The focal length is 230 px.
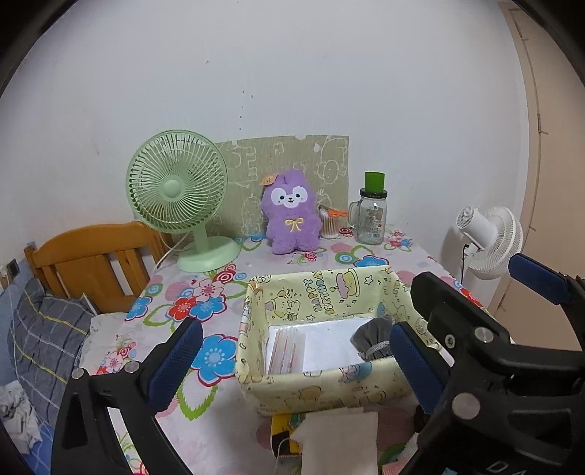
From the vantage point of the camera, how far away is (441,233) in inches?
29.54

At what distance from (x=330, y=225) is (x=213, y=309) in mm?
369

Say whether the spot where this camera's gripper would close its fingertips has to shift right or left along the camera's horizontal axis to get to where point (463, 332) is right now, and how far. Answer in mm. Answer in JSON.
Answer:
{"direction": "right", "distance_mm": 53}

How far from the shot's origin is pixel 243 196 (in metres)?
0.610

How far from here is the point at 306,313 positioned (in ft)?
1.022

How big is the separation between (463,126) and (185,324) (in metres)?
0.965

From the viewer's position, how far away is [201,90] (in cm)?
44.7

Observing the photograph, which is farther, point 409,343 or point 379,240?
point 379,240

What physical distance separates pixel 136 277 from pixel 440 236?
3.743 feet

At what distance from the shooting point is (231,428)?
0.626ft

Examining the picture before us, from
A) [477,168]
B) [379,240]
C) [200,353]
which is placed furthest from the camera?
[477,168]

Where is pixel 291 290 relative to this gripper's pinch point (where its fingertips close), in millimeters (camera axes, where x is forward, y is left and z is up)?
(165, 4, -12)

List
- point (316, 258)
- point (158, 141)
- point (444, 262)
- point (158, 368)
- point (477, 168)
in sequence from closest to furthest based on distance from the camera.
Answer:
point (158, 368)
point (158, 141)
point (316, 258)
point (477, 168)
point (444, 262)

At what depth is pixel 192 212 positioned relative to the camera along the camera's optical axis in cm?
39.9

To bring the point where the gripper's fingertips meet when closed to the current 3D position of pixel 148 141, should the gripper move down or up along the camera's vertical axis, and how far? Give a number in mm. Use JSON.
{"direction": "up", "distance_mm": 245}

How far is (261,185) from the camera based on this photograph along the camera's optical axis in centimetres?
56.9

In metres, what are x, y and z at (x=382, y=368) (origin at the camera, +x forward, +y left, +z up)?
(0.163, -0.074, -0.095)

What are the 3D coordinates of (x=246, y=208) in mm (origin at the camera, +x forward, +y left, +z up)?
(628, 140, 136)

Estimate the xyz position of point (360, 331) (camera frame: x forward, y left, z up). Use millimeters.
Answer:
(271, -84, -98)

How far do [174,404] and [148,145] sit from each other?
42.4cm

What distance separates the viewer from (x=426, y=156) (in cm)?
60.7

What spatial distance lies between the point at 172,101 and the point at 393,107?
2.117ft

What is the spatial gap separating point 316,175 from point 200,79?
17.40 inches

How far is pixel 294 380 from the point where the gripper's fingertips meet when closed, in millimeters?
69

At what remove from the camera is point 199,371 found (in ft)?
0.858

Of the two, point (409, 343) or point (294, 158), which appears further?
point (294, 158)

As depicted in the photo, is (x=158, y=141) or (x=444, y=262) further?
(x=444, y=262)
